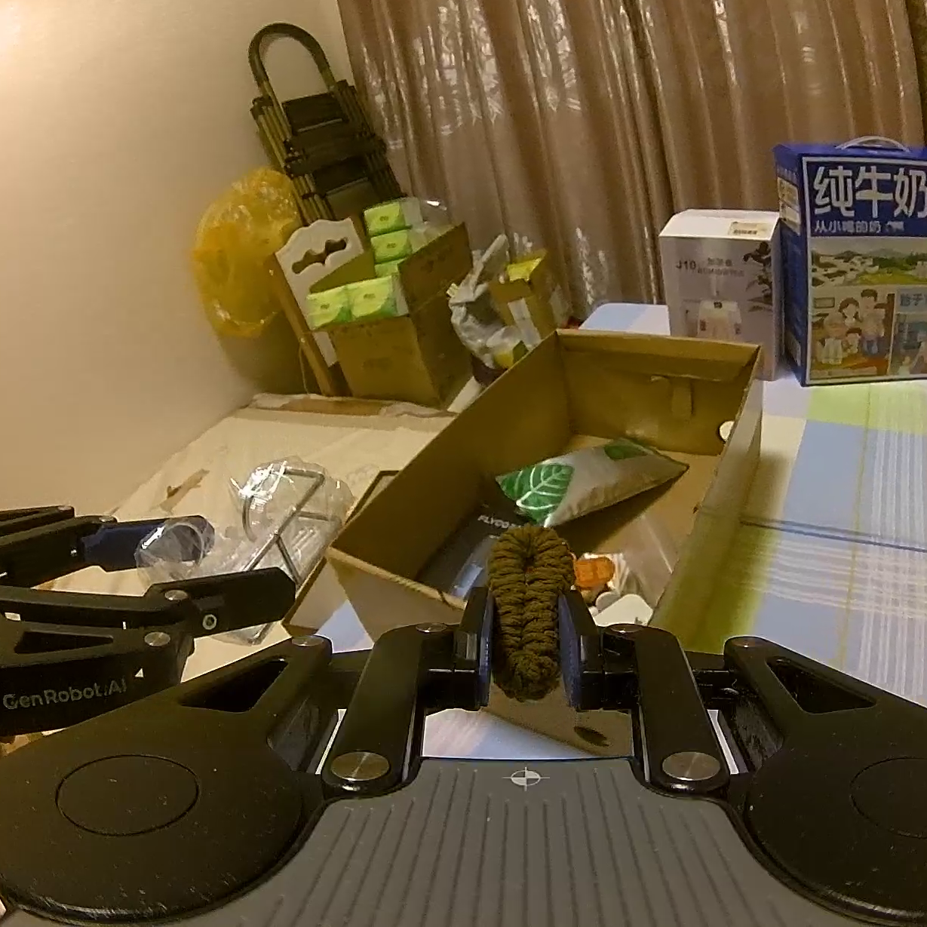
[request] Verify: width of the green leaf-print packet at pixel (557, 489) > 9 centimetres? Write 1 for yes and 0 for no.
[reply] 0
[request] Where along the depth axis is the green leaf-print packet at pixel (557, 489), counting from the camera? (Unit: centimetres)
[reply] Roughly 46.6 centimetres from the viewpoint.
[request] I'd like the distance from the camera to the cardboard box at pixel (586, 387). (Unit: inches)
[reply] 23.0 inches from the camera.
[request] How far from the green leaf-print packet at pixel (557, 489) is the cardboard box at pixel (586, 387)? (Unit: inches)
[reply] They're about 6.3 inches apart.
